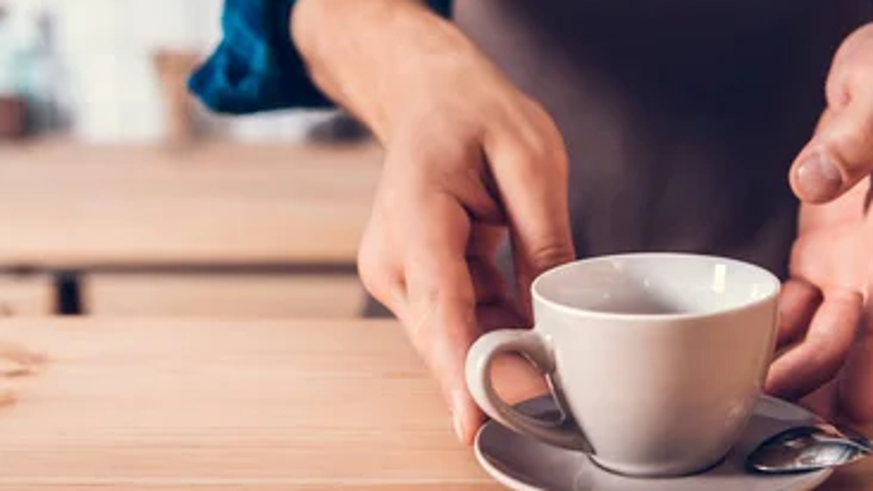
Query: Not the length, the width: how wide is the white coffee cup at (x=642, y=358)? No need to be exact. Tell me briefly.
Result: About 84 millimeters.
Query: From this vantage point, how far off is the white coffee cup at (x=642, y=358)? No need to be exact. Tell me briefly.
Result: That's 744 millimeters.
